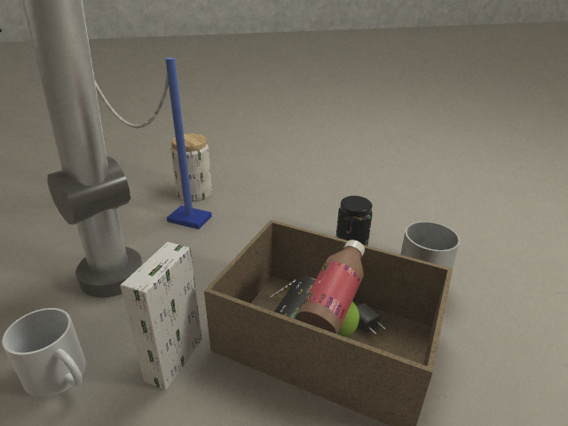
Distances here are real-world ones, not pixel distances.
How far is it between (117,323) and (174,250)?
21.9 centimetres

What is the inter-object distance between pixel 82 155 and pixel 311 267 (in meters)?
0.400

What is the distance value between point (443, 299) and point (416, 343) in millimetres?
120

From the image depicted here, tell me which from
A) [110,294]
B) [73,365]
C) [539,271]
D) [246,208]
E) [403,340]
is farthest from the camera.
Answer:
[246,208]

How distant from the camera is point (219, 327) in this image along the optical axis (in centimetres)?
58.7

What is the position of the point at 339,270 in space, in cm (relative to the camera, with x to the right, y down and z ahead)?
(7.5, 7.7, 56.1)

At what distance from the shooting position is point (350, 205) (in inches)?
30.88

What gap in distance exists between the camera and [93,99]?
0.571m

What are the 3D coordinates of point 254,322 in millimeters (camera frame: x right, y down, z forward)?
(-39, 145, 548)

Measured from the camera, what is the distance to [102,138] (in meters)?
0.614

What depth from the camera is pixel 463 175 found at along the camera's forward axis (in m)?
1.152

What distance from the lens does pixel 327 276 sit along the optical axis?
1.826 ft

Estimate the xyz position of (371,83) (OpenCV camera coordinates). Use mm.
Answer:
(419, -619, 1991)

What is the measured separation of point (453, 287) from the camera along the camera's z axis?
0.754 metres

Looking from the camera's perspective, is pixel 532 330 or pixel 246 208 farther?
pixel 246 208

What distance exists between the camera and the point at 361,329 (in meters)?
0.654

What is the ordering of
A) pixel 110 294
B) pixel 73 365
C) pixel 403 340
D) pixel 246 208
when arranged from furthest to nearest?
pixel 246 208 > pixel 110 294 > pixel 403 340 > pixel 73 365

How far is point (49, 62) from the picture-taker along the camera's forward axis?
514mm

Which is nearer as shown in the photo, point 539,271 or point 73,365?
point 73,365

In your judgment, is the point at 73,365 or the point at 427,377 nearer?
the point at 427,377

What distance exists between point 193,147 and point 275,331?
21.01 inches

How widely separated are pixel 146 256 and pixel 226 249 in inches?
6.16

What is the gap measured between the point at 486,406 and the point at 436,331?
14.9 cm
